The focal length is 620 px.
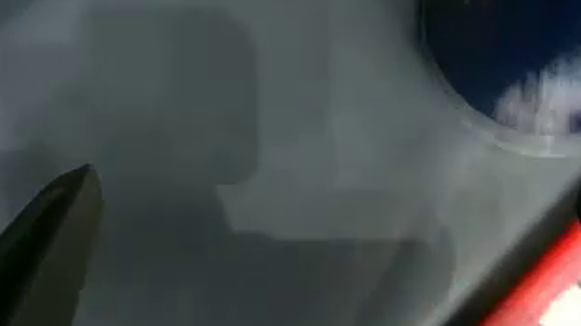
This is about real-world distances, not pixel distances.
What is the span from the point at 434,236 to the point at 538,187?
3.2 centimetres

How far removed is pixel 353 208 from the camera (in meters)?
0.163

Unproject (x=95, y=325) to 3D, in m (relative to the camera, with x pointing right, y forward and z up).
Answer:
(-0.049, 0.153, -0.041)

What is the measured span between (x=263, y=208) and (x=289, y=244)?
0.012m

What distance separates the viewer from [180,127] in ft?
0.546

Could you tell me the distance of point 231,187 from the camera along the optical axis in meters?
0.163

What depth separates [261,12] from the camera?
0.577 ft

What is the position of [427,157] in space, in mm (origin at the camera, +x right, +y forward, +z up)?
(37, 167, 1)

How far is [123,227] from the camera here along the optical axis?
0.523 feet

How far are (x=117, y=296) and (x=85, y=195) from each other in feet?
0.151

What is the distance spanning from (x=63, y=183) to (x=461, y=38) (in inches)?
3.77

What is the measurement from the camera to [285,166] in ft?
0.541

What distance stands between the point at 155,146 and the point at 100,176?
1.6cm

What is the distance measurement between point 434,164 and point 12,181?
111 mm

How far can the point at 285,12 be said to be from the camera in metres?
0.176

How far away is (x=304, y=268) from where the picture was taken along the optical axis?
0.159 metres

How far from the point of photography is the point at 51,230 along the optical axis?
104mm

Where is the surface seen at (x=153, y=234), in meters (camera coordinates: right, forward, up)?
(-0.035, 0.159, -0.019)
